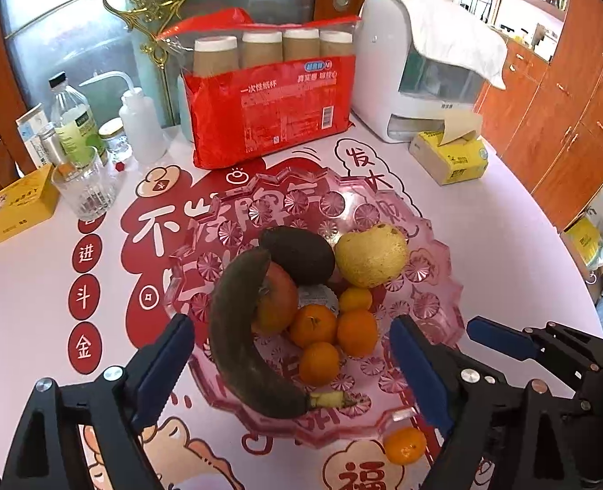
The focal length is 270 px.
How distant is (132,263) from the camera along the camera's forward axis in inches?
11.53

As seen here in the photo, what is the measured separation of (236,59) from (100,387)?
358mm

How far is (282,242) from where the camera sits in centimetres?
26.2

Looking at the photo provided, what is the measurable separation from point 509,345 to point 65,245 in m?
0.516

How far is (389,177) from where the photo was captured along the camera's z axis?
1.383ft

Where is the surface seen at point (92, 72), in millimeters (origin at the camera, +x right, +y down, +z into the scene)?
(-383, -324, 319)

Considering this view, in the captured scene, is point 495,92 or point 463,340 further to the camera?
point 495,92

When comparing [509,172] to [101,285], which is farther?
[509,172]

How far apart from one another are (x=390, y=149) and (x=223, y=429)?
49.9 centimetres

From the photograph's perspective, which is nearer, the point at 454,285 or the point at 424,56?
the point at 454,285

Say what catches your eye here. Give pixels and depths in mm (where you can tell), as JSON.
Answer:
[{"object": "avocado", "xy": [299, 252], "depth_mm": 262}, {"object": "dark banana", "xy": [237, 335], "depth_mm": 182}, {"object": "pink glass fruit bowl", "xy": [437, 255]}, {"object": "yellow pear", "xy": [373, 252], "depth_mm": 242}, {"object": "white dispenser", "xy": [415, 67], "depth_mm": 339}, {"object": "yellow tissue box", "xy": [451, 157], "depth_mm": 397}]

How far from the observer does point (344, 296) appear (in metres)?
0.272

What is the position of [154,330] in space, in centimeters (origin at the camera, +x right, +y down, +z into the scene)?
(-15.7, 9.2, 25.3)

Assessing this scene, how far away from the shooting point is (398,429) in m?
0.218

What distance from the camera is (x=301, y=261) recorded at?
261 mm

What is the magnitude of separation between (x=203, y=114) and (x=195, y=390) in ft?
1.070

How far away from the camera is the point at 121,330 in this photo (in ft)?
0.805

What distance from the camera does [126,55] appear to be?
33.4 centimetres
